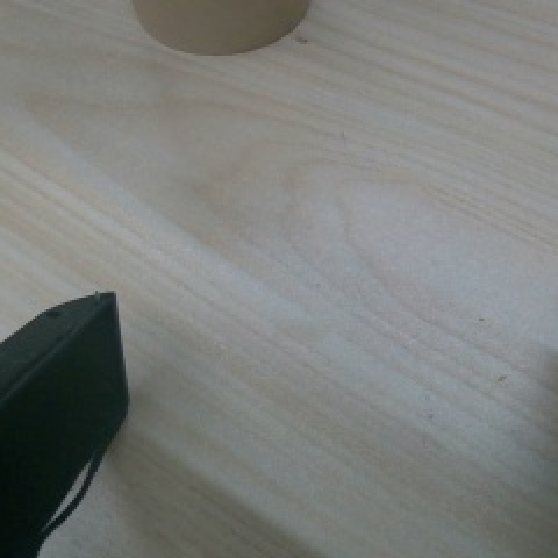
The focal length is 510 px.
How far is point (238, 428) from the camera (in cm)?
9.5
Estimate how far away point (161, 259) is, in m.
0.11
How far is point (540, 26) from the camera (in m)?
0.15
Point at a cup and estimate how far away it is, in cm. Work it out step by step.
Pixel: (198, 26)
Edge pixels: (145, 27), (291, 27)
Size in the image = 291 - 145 = 146 px
Real size: about 4.1 cm
Depth = focal length * real size / size in the image = 510 * 4.1 / 146 = 14.3 cm
